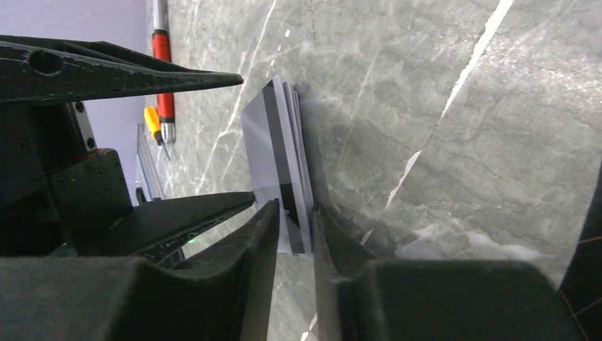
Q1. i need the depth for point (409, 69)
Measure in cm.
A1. I'd say 10.6 cm.

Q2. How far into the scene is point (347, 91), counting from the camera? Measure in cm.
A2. 13.1 cm from the camera.

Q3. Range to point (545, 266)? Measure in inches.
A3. I'd estimate 3.1 in.

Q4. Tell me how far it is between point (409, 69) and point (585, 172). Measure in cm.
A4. It comes to 5.8 cm.

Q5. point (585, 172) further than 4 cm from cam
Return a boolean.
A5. True

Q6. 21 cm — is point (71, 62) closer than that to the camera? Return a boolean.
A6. True

